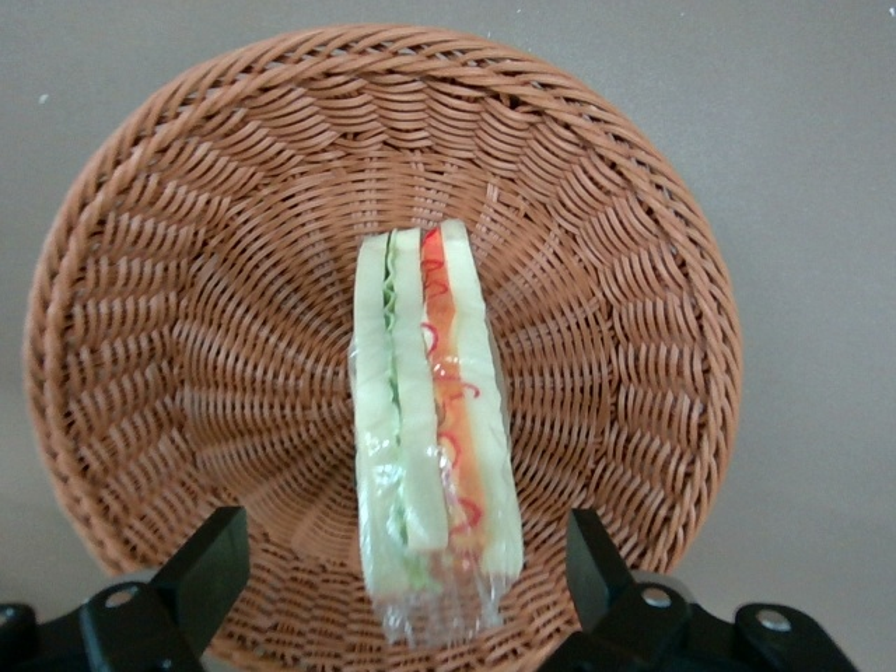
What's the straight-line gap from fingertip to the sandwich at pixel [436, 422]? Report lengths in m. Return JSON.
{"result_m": 0.032}
